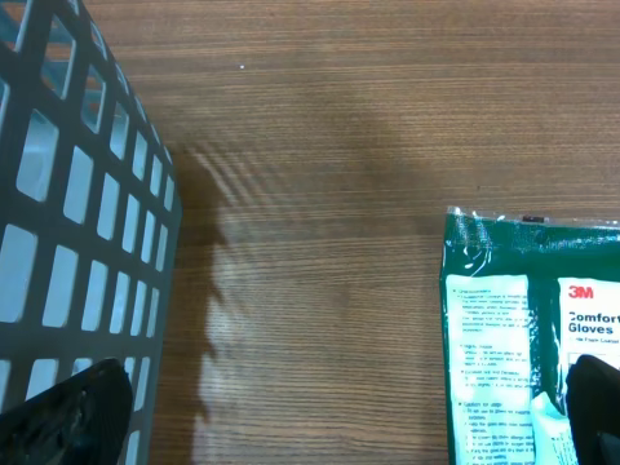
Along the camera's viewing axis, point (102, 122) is 180 mm out.
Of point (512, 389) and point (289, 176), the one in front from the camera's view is point (512, 389).
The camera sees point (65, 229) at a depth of 154 mm.
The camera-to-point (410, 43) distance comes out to 335 mm.
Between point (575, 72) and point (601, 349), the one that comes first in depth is point (601, 349).
